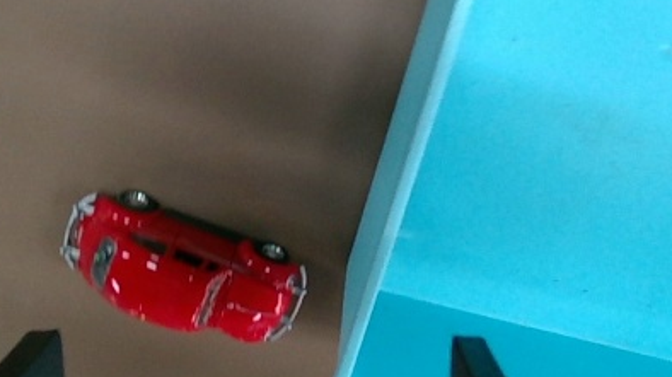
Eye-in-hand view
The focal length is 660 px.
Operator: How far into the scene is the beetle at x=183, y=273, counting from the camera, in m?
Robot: 0.292
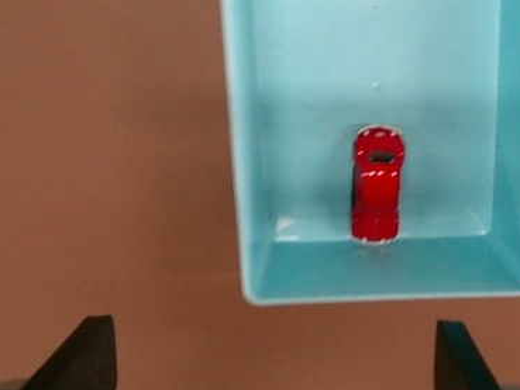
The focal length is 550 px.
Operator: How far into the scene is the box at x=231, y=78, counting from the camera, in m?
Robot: 0.410
